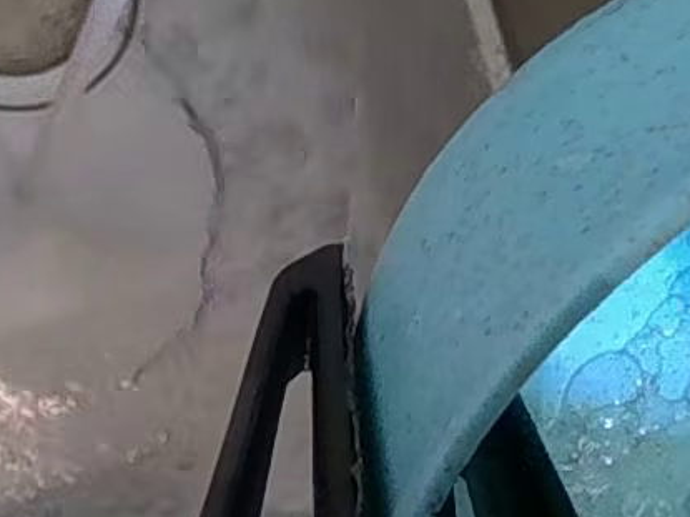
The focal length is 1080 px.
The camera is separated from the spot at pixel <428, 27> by 23.0 in.
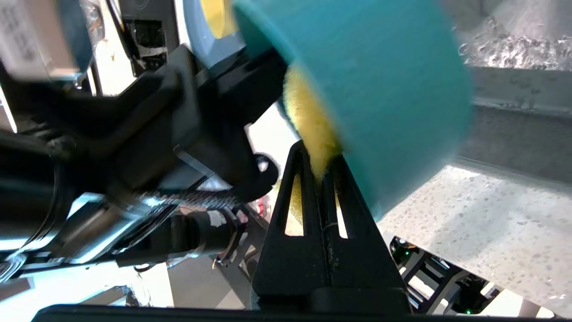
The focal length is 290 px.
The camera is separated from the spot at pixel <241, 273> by 23.4 in.
